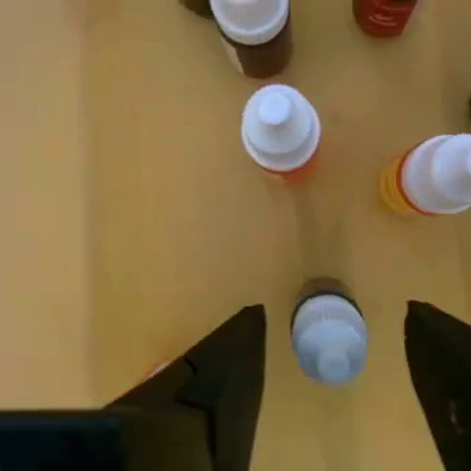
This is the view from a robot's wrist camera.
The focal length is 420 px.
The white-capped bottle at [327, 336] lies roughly 3 cm from the fingertips.
